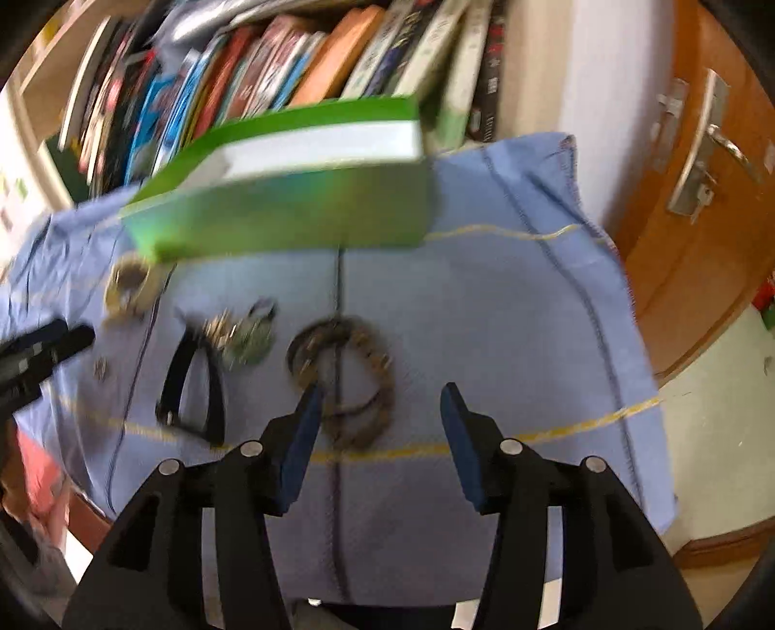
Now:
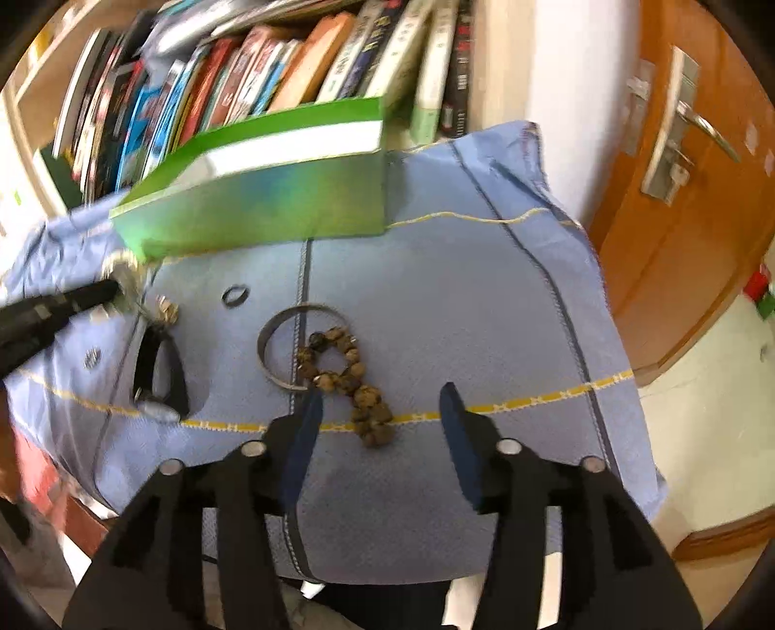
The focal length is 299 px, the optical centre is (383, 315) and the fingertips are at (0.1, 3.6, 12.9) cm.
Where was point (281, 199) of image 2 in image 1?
[308, 204]
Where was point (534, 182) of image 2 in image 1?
[570, 198]
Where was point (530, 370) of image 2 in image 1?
[568, 400]
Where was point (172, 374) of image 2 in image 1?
[210, 401]
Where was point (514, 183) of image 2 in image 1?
[548, 197]
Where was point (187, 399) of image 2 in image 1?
[224, 430]
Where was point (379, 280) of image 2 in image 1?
[418, 298]
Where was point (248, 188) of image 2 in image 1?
[272, 191]
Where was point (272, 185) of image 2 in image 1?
[299, 188]
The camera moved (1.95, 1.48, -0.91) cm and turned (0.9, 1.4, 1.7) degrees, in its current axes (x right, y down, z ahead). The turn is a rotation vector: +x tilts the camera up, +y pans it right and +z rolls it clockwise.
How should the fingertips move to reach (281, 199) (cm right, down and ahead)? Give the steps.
In image 1: (308, 204)
Lens distortion: too large to triangulate
Depth by eye ≈ 20.0 cm
Right of the camera ≈ -7.6 cm
Down from the camera ≈ -8.6 cm
Offset = (right, down, depth) - fingertips = (-7.6, -8.6, 20.0) - (0.1, 3.6, 12.9) = (-7.7, -12.2, 7.1) cm
If I closed now, would that point be between the fingertips? no
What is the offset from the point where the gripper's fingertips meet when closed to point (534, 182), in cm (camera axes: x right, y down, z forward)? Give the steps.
In image 1: (570, 198)
Lens distortion: too large to triangulate
Depth by eye ≈ 22.3 cm
Right of the camera ≈ 13.5 cm
Down from the camera ≈ -11.9 cm
Offset = (right, down, depth) - fingertips = (13.5, -11.9, 22.3) - (0.1, 3.6, 12.9) = (13.4, -15.5, 9.4) cm
If I closed now, would that point be between the fingertips? no
